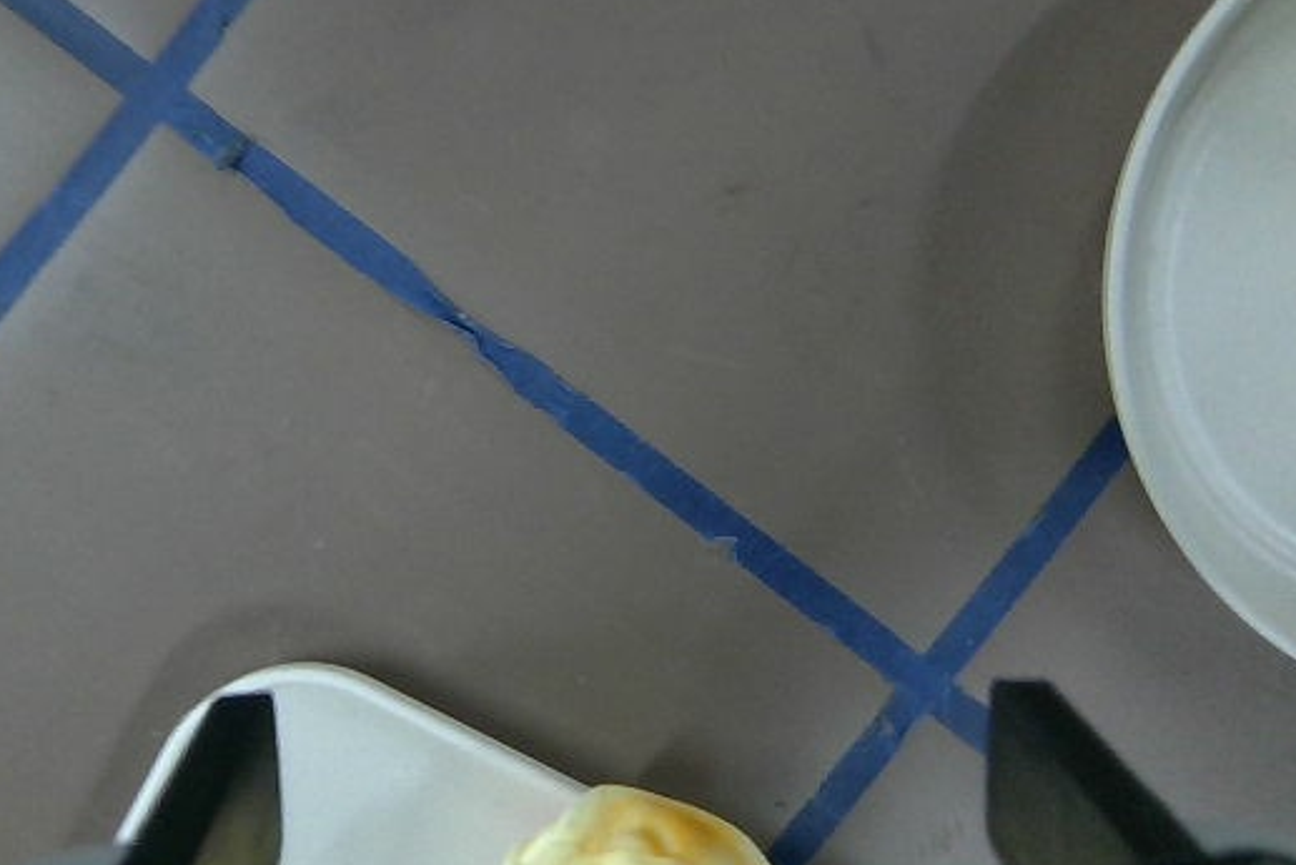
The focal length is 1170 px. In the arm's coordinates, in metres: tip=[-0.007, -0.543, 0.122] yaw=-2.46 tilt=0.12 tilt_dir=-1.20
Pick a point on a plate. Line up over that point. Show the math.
Plate: at (1222, 234)
Going straight down, the gripper lands at: (572, 533)
Error right in the picture ≈ 0.149 m
Error up in the picture ≈ 0.069 m
Picture right, in the arm's axes = (cos(yaw), sin(yaw)) = (cos(-2.46), sin(-2.46)) = (-0.777, -0.630)
Picture up, in the arm's axes = (-sin(yaw), cos(yaw)) = (0.630, -0.777)
Move = error right × picture right + error up × picture up = 0.149 × (-0.777, -0.630) + 0.069 × (0.630, -0.777) = (-0.072, -0.147) m
New position = tip + move = (-0.007, -0.543) + (-0.072, -0.147) = (-0.079, -0.690) m
Distance to move = √((-0.072)² + (-0.147)²) = 0.164 m
Lined up before the move (within 0.02 m)? 0.164 ≥ 0.02, so no
